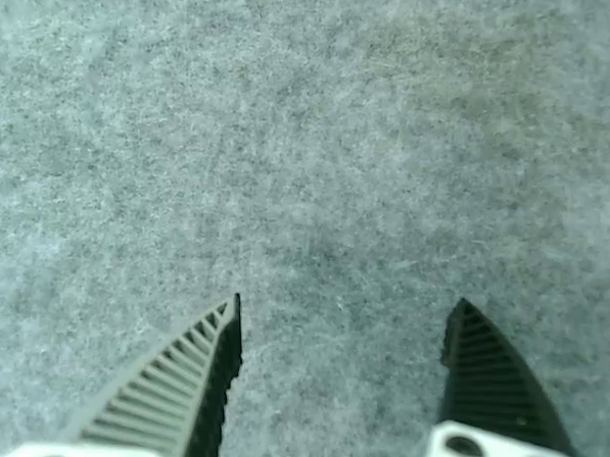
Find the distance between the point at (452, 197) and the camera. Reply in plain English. 0.136 metres.
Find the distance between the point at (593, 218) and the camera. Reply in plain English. 0.135 metres.
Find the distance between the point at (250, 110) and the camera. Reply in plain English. 0.138 metres.
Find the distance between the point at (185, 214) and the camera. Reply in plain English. 0.137 metres.
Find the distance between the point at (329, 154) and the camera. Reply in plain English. 0.137 metres.
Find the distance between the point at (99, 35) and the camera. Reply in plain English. 0.141 metres.
